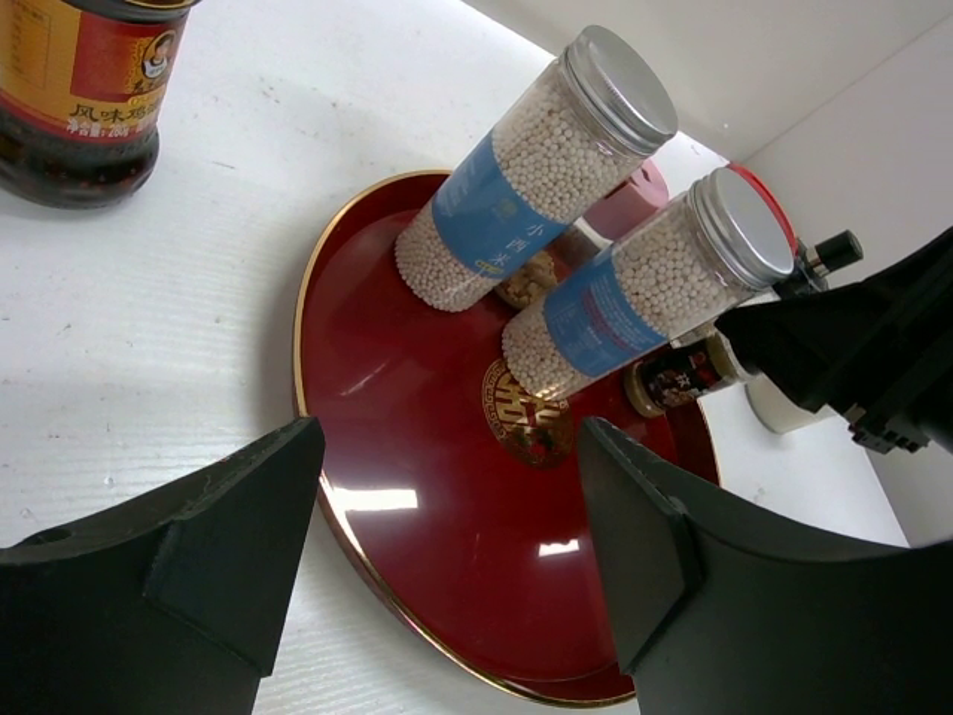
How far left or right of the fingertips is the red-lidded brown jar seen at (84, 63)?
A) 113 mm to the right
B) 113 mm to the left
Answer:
B
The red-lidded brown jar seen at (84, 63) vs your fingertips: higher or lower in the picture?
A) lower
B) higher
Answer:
B
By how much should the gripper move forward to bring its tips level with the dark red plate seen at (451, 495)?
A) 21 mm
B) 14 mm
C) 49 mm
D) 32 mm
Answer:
C
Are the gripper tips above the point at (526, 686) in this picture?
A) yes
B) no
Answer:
A
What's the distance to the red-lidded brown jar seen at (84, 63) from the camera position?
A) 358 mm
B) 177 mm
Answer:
B
